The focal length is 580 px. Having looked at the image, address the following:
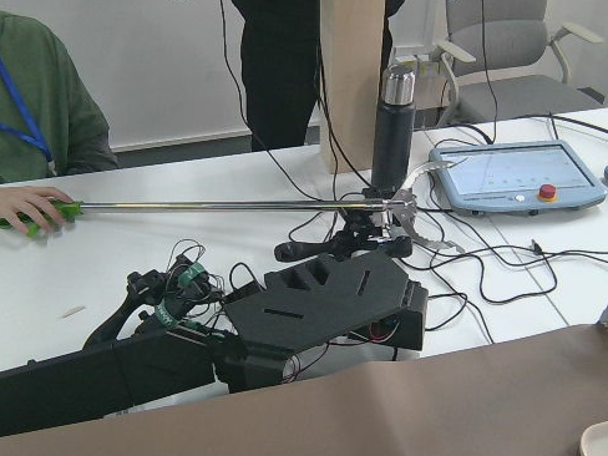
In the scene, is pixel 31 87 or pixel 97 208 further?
pixel 31 87

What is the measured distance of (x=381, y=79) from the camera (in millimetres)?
1069

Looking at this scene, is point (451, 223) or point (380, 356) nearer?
point (380, 356)

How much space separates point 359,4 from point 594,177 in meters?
0.57

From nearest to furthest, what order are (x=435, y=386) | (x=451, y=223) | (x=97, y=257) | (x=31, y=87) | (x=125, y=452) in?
(x=125, y=452) → (x=435, y=386) → (x=97, y=257) → (x=451, y=223) → (x=31, y=87)

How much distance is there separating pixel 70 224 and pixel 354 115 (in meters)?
0.58

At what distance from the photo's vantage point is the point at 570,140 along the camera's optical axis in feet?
4.28

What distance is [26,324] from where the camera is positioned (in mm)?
897

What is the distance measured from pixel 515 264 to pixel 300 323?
46.1cm

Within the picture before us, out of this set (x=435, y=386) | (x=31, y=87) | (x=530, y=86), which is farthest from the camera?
(x=530, y=86)

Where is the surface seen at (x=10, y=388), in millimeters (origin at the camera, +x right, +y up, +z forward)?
(-337, -184, 662)

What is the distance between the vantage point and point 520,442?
62.1 centimetres

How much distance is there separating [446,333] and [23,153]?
3.234 feet

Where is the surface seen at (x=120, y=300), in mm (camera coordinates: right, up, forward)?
(-295, -117, 933)

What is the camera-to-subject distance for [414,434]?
0.63 m

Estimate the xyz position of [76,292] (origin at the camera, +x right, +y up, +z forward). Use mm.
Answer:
(-371, -105, 949)

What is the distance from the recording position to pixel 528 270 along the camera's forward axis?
0.98 meters

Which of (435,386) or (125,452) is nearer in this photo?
(125,452)

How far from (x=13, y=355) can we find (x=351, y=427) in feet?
1.73

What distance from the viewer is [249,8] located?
1290 millimetres

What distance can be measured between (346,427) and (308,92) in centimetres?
95.2

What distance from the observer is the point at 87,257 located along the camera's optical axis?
1.02 meters

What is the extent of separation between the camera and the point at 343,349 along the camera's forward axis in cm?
84.3
